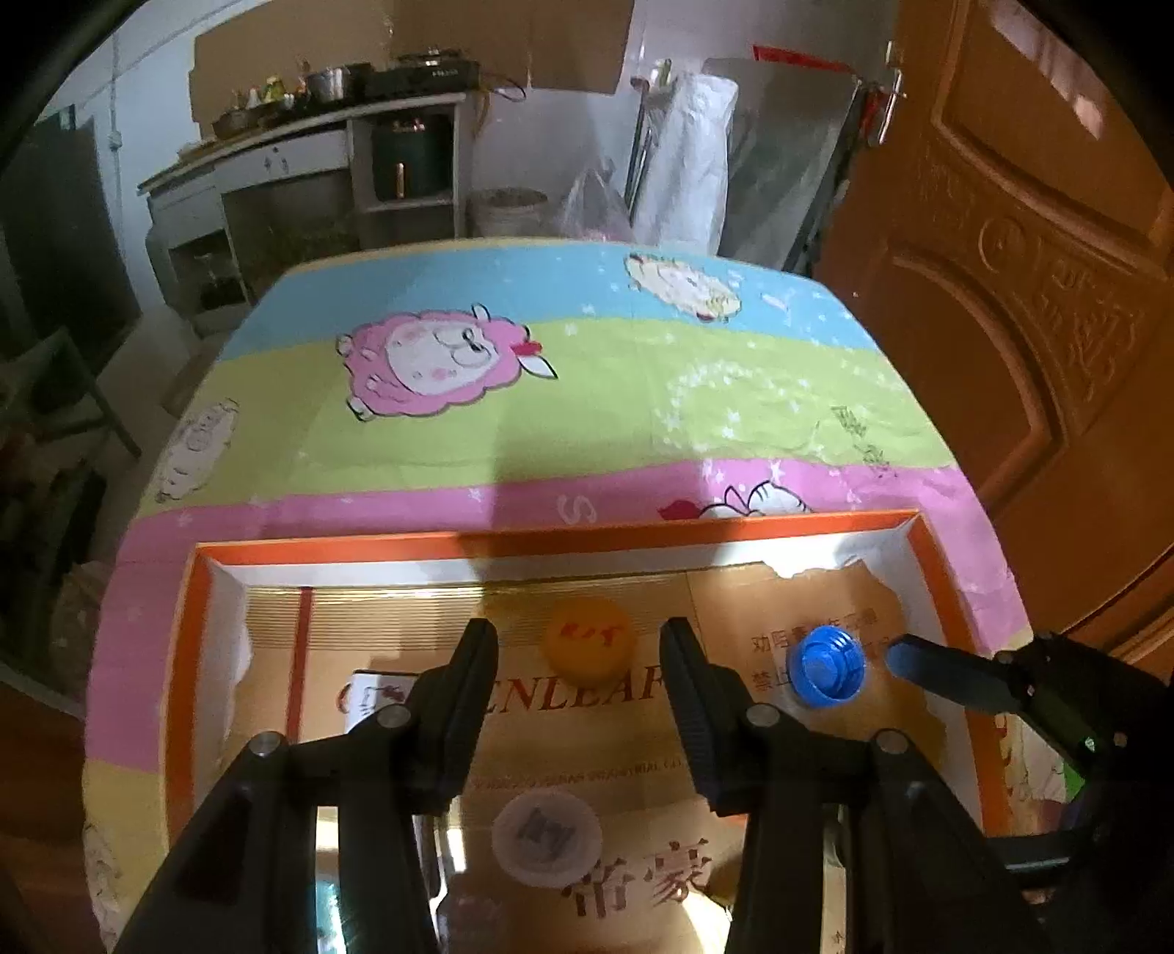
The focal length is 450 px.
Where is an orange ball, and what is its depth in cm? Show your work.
Location: (591, 635)
Edge pixels: (541, 643), (636, 643)
Size in the image = 636 - 541 = 95 px
True size ~ 3.1 cm
Distance from the camera = focal length * true size / size in the image = 450 * 3.1 / 95 = 14.7 cm
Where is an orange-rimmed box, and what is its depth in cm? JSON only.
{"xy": [543, 545], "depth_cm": 14.4}
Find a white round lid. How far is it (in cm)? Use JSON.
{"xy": [547, 829], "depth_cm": 10.9}
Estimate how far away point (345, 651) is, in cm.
13.8
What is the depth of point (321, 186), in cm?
106.3
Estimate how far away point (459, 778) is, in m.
0.07
